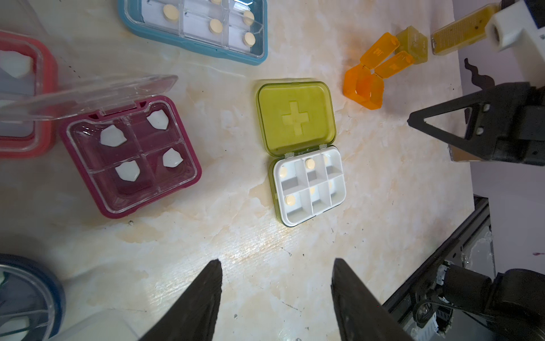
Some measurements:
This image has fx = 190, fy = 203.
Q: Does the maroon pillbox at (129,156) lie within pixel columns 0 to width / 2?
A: Yes.
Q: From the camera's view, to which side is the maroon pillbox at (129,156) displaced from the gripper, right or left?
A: Left.
